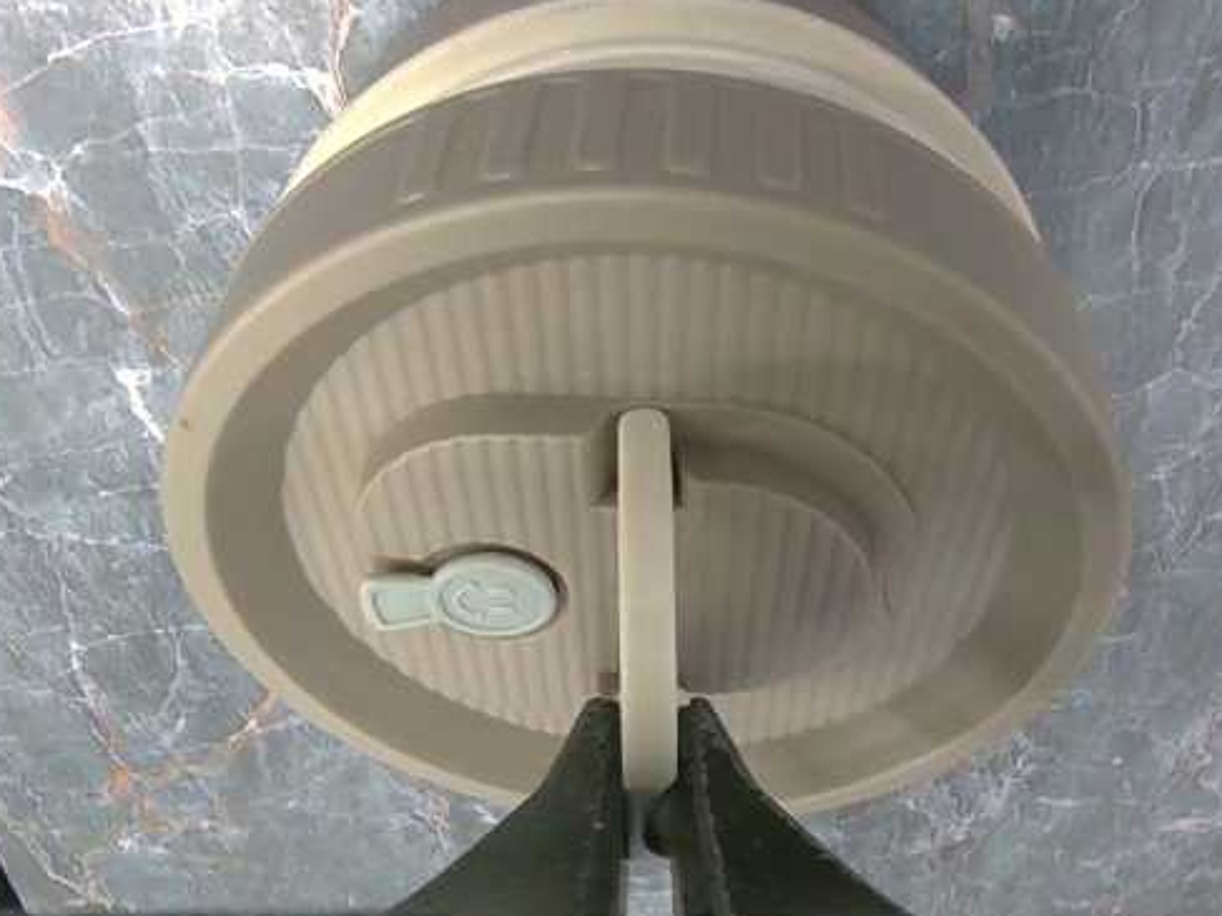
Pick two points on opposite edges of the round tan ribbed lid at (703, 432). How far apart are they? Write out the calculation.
Real size ~ 10.1 cm
Opposite edges: (176, 415), (1109, 446)
Apparent size = sqrt((1109 - 176)**2 + (446 - 415)**2) = 934 px
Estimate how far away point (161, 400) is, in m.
0.203
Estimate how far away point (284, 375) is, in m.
0.118
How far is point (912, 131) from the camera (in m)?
0.122
